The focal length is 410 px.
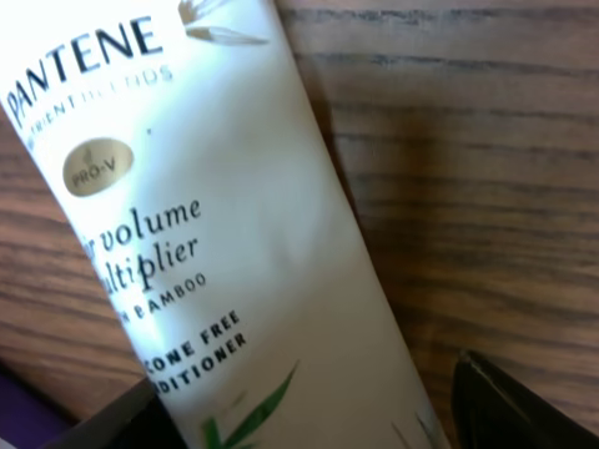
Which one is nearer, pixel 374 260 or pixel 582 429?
pixel 582 429

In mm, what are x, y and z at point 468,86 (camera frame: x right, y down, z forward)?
(39, -32, 90)

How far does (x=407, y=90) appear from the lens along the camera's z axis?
0.09 meters

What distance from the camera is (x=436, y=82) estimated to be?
0.298 feet

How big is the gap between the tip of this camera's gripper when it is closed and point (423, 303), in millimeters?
32

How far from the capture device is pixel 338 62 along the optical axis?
0.09 meters

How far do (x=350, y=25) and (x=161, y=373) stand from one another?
8.0 cm

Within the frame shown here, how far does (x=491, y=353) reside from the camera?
0.11 meters

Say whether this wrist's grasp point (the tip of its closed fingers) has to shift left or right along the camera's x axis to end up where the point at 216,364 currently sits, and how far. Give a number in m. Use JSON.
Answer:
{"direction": "left", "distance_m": 0.019}

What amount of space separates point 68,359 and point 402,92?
0.12 m

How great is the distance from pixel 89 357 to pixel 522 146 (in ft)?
0.44

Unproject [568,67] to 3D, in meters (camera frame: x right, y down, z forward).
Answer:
(0.060, -0.035, 0.085)

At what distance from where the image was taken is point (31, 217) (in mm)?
117

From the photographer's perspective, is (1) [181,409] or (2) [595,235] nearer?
(1) [181,409]

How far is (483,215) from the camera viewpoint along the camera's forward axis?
0.10 m

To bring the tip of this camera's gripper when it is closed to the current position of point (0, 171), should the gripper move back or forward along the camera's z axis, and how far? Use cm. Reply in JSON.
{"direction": "forward", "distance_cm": 2.0}

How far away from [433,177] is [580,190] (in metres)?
0.04

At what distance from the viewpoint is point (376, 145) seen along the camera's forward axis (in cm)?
9.7

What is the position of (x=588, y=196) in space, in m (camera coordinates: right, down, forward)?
(0.069, -0.007, 0.092)

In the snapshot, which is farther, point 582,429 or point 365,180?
point 365,180

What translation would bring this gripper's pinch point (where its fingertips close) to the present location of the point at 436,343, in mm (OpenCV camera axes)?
(31, -2, 13)

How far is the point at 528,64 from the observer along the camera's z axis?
8.7 centimetres

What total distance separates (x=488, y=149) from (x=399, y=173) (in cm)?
2.1

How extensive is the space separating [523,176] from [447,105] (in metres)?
0.03

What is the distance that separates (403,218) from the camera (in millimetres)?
100
